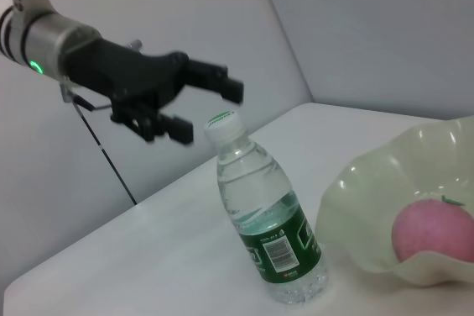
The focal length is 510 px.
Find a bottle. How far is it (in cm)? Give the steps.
Position in the image: (273, 227)
Edge pixels: (215, 116), (311, 298)
Size in the image = √((311 - 215)² + (298 - 116)²) = 206 px
Physical size ≈ 18.1 cm
Depth = focal length · physical size / size in the image = 510 · 18.1 / 206 = 44.8 cm
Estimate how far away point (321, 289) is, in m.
0.449
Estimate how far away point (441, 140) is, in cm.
49.1
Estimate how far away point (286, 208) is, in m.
0.417
